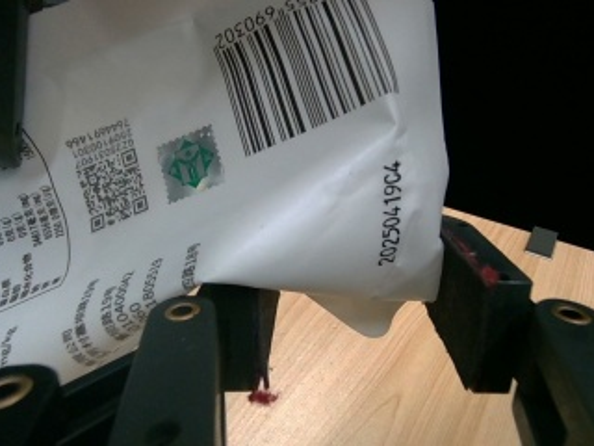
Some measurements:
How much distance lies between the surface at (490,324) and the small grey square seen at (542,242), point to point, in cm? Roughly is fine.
32
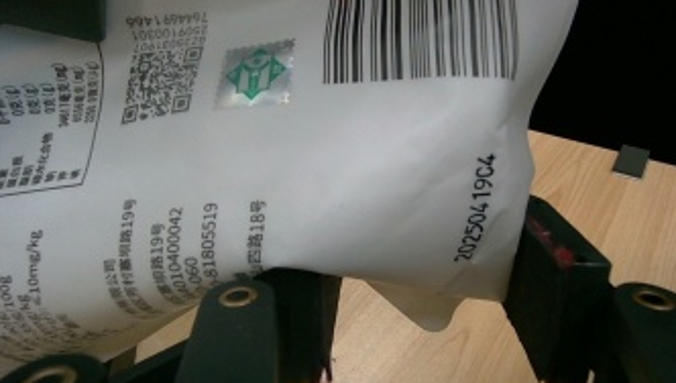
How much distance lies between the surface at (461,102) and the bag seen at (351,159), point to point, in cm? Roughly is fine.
2
